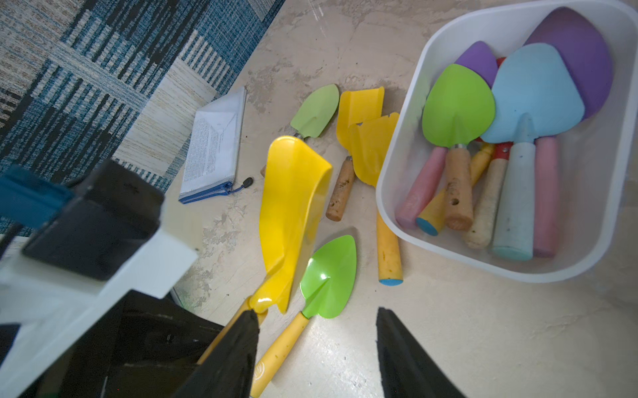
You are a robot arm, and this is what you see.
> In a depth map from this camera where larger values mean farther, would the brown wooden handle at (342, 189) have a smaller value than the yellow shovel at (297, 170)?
no
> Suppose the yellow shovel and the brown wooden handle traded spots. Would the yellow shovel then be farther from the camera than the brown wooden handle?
yes
